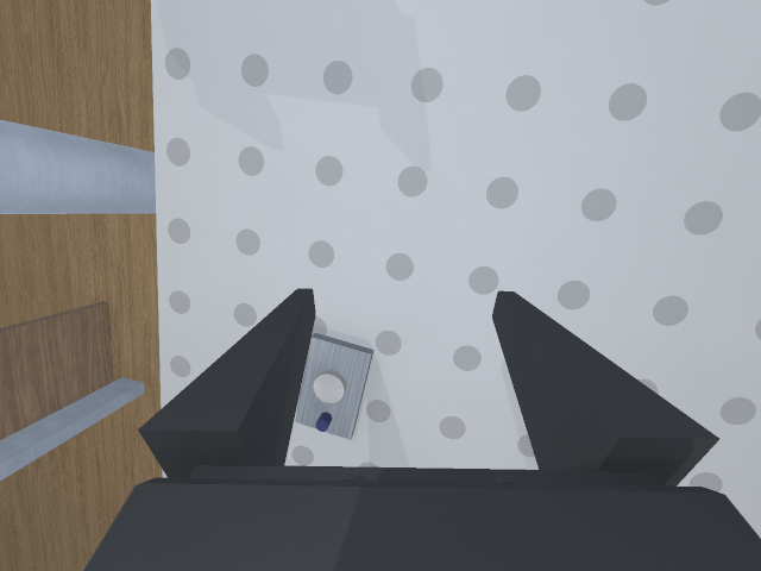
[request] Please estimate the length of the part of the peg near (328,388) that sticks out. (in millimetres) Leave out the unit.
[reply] 7
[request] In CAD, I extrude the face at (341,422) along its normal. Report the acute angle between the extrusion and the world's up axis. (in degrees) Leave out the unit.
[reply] 0
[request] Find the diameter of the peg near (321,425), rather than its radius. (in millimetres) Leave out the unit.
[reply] 10
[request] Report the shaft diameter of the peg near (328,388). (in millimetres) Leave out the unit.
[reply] 24
